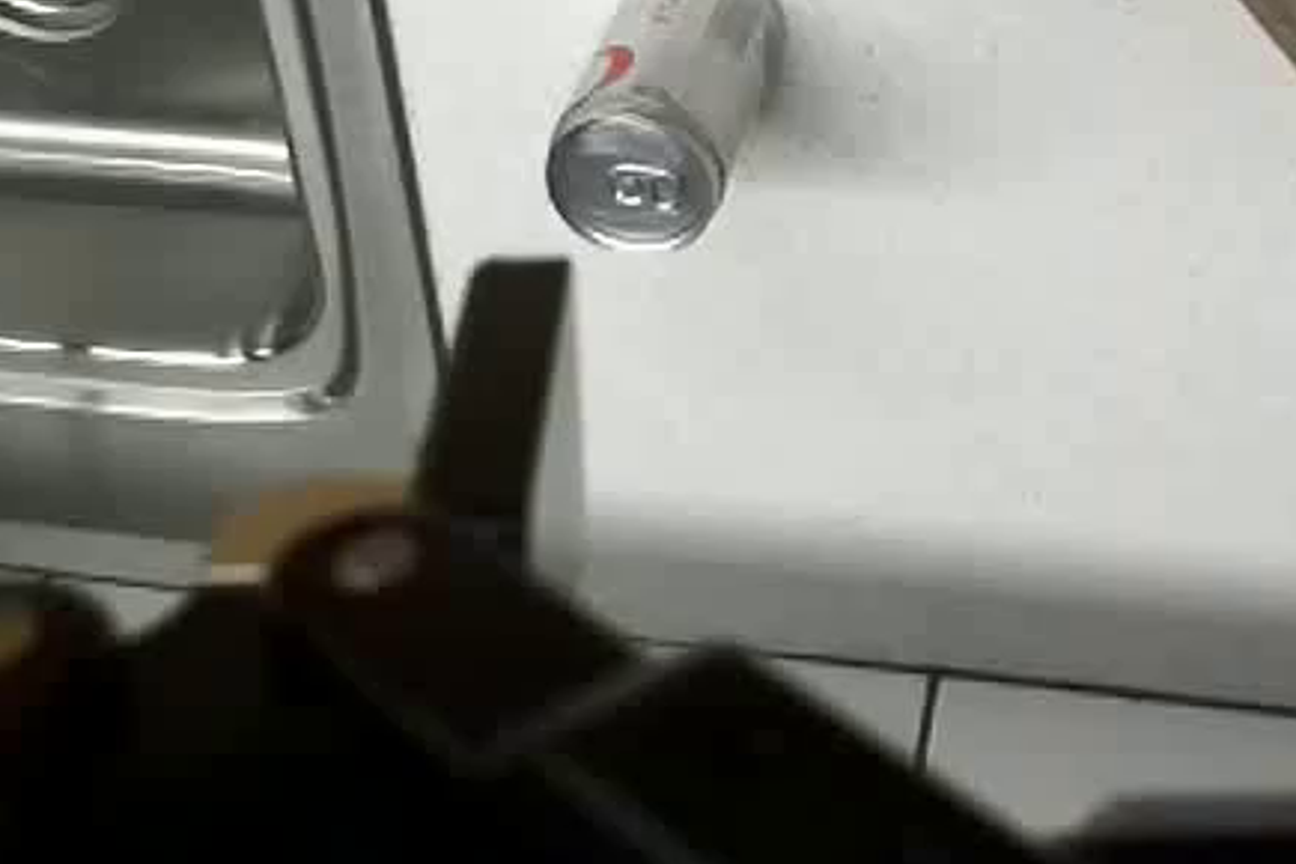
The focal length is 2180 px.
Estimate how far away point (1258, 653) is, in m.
0.858
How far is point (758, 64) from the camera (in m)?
0.740
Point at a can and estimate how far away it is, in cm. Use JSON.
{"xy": [650, 135], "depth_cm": 67.6}
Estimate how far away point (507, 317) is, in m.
0.147
